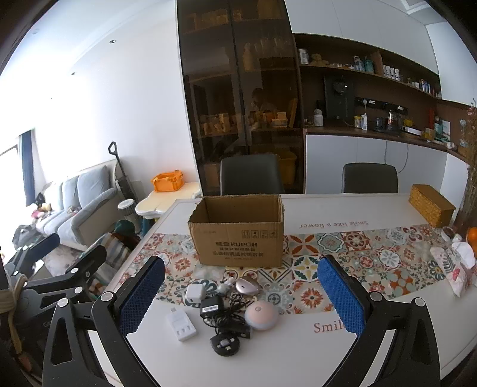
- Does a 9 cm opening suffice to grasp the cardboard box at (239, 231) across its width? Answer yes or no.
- No.
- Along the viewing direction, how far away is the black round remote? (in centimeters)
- Maybe 27.7 cm.
